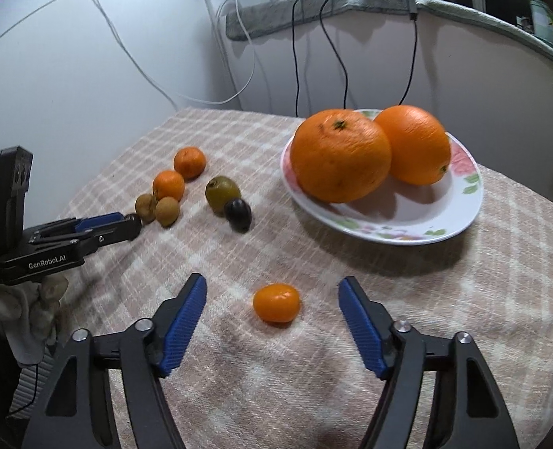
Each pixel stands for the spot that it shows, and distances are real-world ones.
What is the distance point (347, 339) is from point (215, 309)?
8.8 centimetres

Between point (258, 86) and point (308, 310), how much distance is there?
0.548 meters

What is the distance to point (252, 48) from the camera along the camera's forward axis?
0.426m

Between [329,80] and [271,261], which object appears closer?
[271,261]

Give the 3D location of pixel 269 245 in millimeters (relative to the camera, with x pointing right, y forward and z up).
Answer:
(-6, 179, -16)

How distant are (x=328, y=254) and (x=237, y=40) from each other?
0.530 metres

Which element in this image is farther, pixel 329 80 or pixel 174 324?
pixel 329 80

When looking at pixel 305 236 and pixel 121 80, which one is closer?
pixel 305 236

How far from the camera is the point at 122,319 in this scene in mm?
149

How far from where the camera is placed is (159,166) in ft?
0.975

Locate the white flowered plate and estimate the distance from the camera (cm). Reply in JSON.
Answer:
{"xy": [421, 222], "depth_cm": 14.6}

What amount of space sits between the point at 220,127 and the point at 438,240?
1.077 ft

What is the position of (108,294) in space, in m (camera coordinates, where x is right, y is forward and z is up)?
(-0.154, 0.168, -0.066)

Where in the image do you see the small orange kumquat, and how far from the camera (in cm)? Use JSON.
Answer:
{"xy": [277, 302], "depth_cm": 12.8}

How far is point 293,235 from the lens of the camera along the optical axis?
0.181 m

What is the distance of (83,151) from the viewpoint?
1.022 ft

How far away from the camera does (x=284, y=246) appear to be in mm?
176

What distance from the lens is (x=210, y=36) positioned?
0.421m

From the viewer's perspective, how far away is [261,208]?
206 mm
